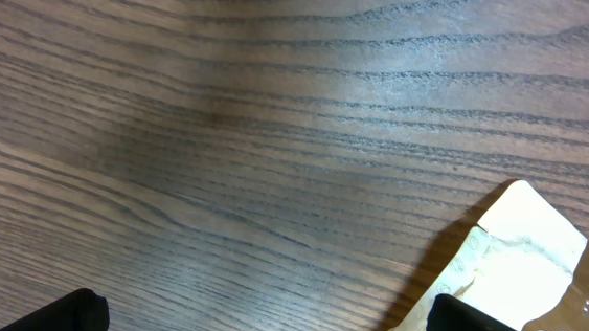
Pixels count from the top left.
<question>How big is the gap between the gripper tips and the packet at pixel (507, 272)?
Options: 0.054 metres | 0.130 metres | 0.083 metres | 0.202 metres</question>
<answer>0.130 metres</answer>
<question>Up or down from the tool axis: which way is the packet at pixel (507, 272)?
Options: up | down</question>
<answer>down</answer>
